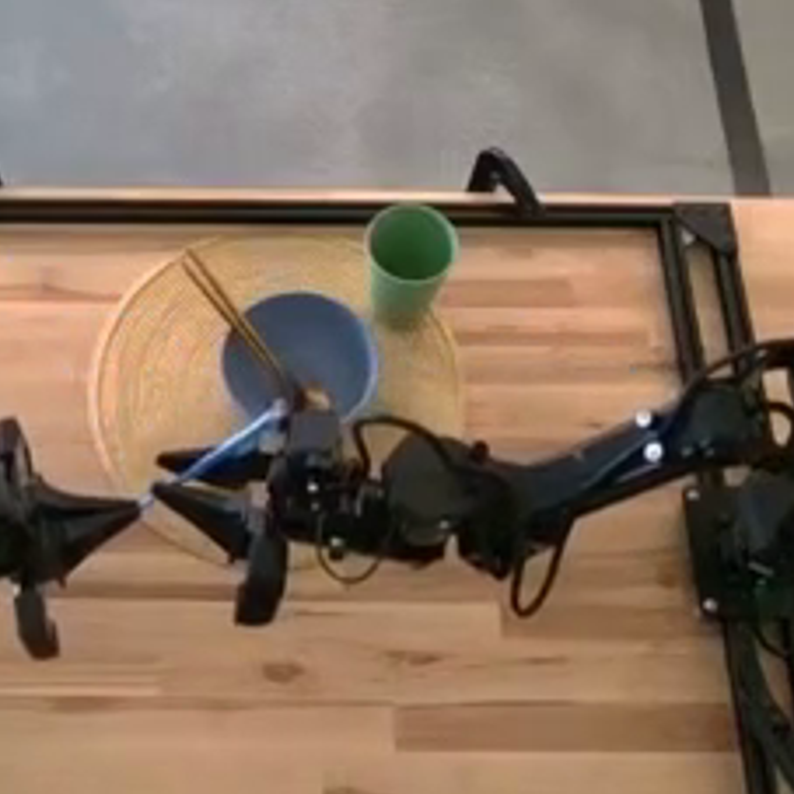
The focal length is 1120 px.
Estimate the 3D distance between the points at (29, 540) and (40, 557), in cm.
1.7
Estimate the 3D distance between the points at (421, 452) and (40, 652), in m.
0.30
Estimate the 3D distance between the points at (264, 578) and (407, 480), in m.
0.11
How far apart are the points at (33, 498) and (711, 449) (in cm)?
47.1
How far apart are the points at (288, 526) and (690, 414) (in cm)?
27.8
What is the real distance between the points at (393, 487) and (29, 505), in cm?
27.5
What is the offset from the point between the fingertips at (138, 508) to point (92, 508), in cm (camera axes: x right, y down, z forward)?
-3.3, -0.1, -0.9
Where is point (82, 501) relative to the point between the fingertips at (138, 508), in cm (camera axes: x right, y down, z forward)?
-4.1, -0.6, -0.8
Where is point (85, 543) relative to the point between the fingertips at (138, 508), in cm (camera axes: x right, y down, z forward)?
-3.9, 2.6, -0.3
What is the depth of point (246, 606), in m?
0.75
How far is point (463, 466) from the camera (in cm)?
73.6
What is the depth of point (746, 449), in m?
0.68
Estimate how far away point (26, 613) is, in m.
0.77
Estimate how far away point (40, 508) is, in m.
0.83
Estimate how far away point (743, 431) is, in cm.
68.5
